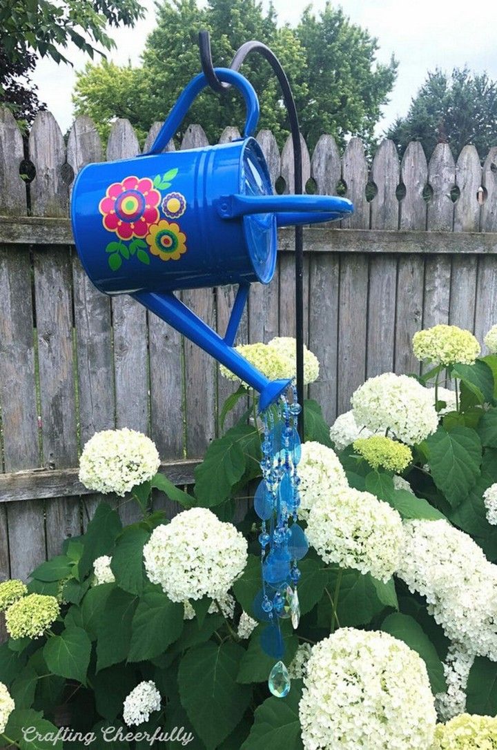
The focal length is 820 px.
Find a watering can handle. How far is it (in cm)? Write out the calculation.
Position in the image: (286, 208)
Opposite edges: (217, 206), (352, 209)
Apparent size = sqrt((352 - 217)^2 + (209 - 206)^2) = 135 px
Actual size: about 14.4 cm
Distance from the camera = focal length * actual size / apparent size = 820 * 14.4 / 135 = 87.5 cm
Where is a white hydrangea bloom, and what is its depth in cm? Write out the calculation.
Position in the image: (195, 556)
Opposite edges: (145, 561), (246, 549)
Apparent size = sqrt((246 - 145)^2 + (561 - 549)^2) = 102 px
Actual size: about 14.8 cm
Distance from the camera = focal length * actual size / apparent size = 820 * 14.8 / 102 = 119.0 cm
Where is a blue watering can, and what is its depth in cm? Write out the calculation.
Position in the image: (191, 227)
Opposite edges: (152, 146), (273, 401)
Apparent size = sqrt((273 - 152)^2 + (401 - 146)^2) = 282 px
Actual size: about 32.5 cm
Distance from the camera = focal length * actual size / apparent size = 820 * 32.5 / 282 = 94.5 cm
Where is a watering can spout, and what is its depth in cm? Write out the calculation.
Position in the image: (214, 342)
Opposite edges: (137, 292), (280, 395)
Apparent size = sqrt((280 - 137)^2 + (395 - 292)^2) = 176 px
Actual size: about 20.6 cm
Distance from the camera = focal length * actual size / apparent size = 820 * 20.6 / 176 = 96.0 cm
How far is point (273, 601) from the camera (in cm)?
100.1
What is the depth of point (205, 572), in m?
1.165
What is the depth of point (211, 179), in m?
0.912
